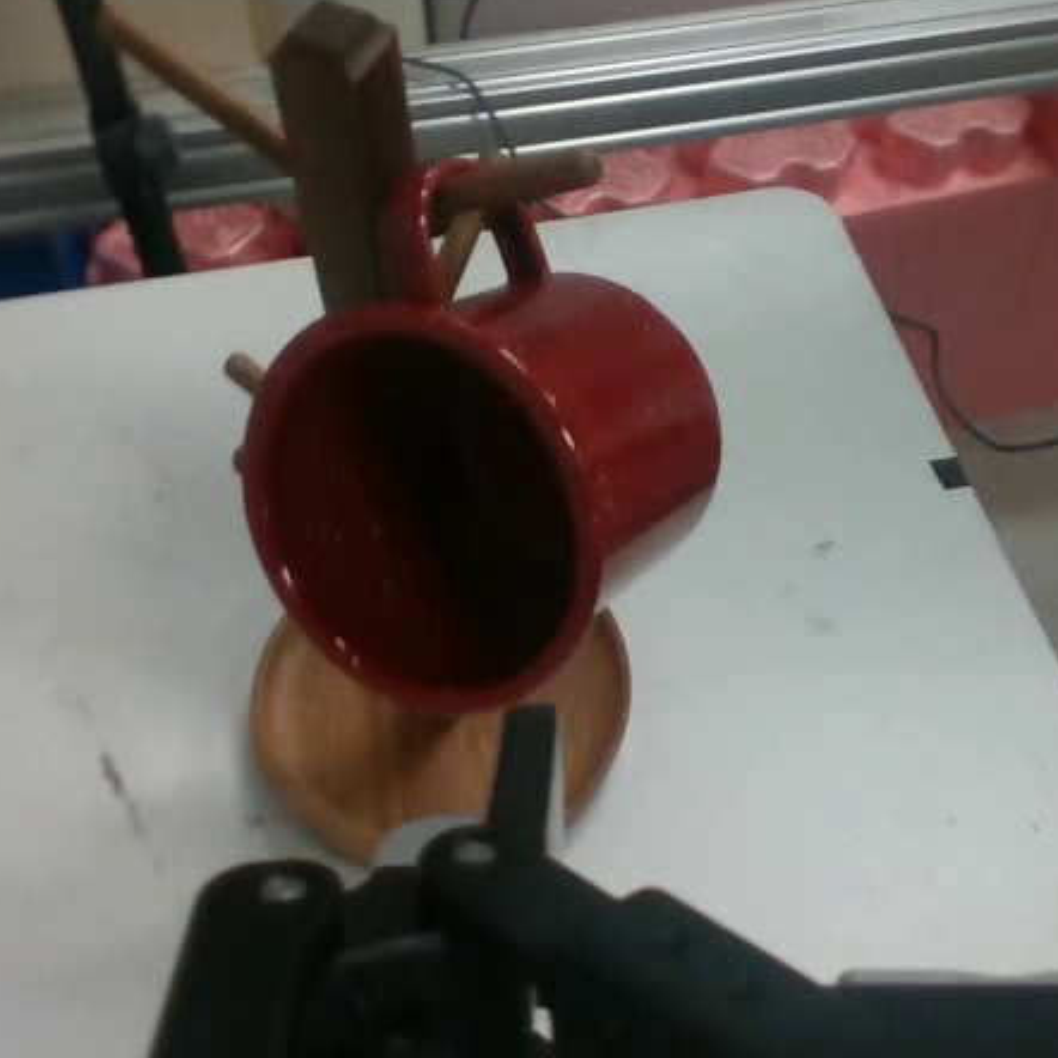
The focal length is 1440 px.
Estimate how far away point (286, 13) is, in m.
1.047
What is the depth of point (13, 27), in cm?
88.8
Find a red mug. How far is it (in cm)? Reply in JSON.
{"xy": [465, 470], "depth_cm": 43.1}
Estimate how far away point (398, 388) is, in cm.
39.8
